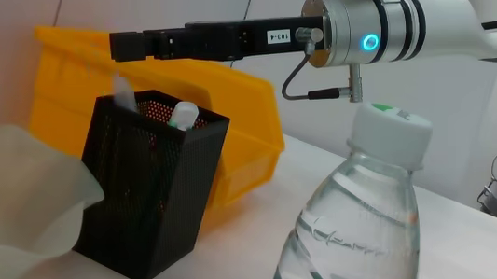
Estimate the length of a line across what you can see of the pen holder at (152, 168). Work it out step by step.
Real size: about 9.0 cm
Edges: (90, 171), (206, 203)
Apparent size = sqrt((206 - 90)^2 + (203 - 171)^2) = 120 px
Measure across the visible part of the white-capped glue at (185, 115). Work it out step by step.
Real size: about 1.7 cm
Edges: (174, 111), (195, 120)
Apparent size = sqrt((195 - 174)^2 + (120 - 111)^2) = 23 px
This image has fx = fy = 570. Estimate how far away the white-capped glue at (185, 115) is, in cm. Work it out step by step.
Distance = focal length * real size / apparent size = 570 * 1.7 / 23 = 42.1 cm
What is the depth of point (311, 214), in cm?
23.8
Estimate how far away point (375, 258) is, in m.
0.220
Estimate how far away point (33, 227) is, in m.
0.385
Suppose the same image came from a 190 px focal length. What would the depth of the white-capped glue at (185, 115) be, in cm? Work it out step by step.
Distance = focal length * real size / apparent size = 190 * 1.7 / 23 = 14.0 cm
